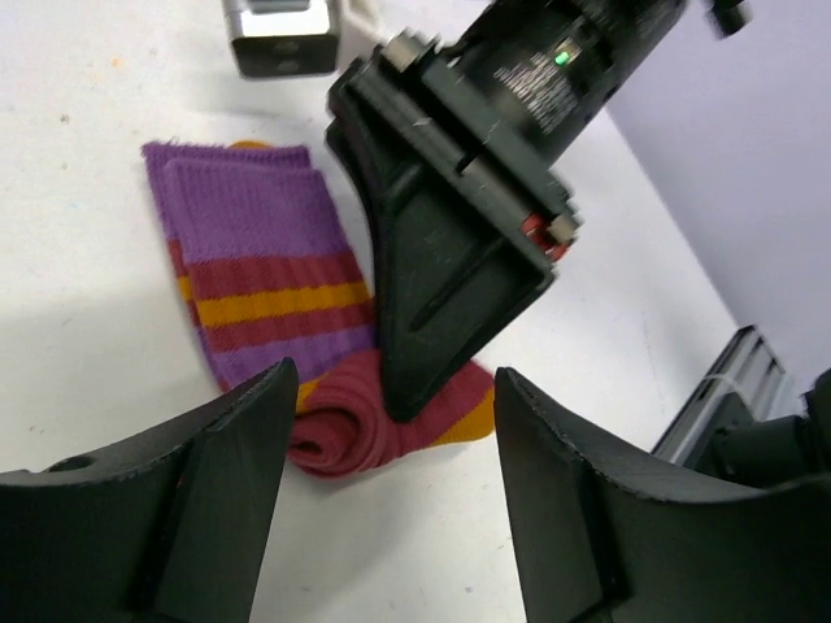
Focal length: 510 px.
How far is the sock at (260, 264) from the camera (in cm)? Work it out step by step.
Physical size ~ 16.5 cm
Edges: (162, 144), (412, 451)
Apparent size = sqrt((412 - 162)**2 + (451 - 144)**2) = 396 px
Distance from the camera = focal length * physical size / apparent size = 510 * 16.5 / 396 = 21.2 cm
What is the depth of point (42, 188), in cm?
18.5
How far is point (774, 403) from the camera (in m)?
0.561
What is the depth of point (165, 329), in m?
0.192
